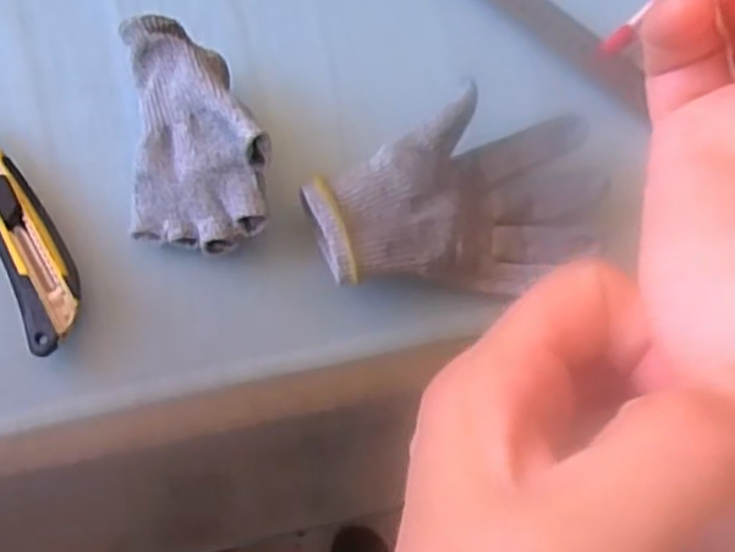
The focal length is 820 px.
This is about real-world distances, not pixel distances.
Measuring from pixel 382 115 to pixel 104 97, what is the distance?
0.190m

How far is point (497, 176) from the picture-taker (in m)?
0.546

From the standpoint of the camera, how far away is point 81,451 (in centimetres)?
47.1

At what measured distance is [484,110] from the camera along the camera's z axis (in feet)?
1.881

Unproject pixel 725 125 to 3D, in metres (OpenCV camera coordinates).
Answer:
(0.081, -0.034, 0.215)

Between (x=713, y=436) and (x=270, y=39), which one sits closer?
(x=713, y=436)

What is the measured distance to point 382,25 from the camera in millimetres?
597

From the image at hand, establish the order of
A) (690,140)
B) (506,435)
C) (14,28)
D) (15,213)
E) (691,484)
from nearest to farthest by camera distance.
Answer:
(691,484) < (506,435) < (690,140) < (15,213) < (14,28)

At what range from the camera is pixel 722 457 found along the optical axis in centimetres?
14.6

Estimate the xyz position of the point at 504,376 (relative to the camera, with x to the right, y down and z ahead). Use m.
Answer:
(0.029, 0.022, 0.187)

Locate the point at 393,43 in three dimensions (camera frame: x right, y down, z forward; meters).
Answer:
(0.014, -0.160, 0.593)

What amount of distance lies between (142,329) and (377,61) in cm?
24.8

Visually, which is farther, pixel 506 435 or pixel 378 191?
pixel 378 191

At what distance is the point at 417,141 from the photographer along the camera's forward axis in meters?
0.516

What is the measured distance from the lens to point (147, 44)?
50.2 cm

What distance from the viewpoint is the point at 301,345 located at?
522 mm

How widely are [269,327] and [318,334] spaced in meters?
0.032

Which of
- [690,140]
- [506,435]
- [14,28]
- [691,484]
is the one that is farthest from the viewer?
[14,28]

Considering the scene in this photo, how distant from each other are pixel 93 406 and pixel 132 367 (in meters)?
0.034

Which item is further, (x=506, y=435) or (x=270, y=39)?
(x=270, y=39)

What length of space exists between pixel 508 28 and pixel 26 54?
33.0 cm

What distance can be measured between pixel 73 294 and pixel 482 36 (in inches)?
12.90

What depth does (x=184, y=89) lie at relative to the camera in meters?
0.498
